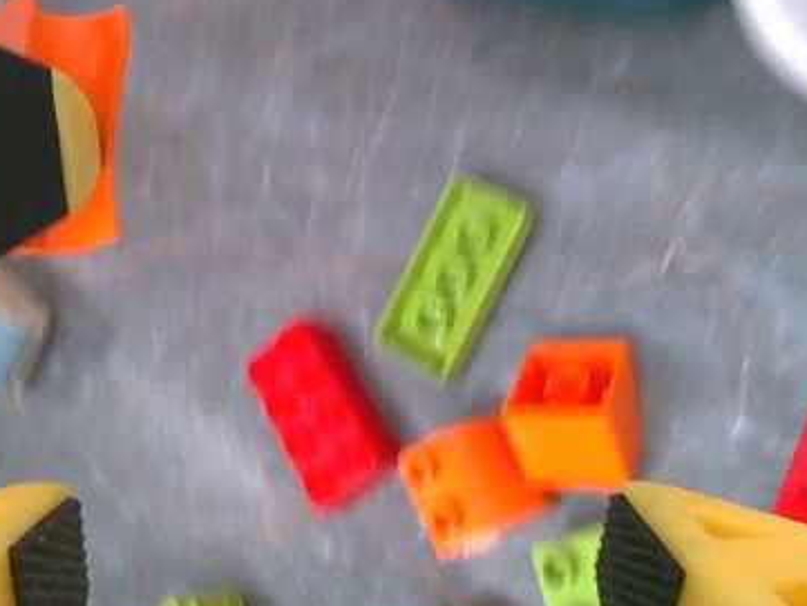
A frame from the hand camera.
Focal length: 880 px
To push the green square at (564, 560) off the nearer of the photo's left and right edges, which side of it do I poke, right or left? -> Left
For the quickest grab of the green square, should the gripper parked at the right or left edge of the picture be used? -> Right
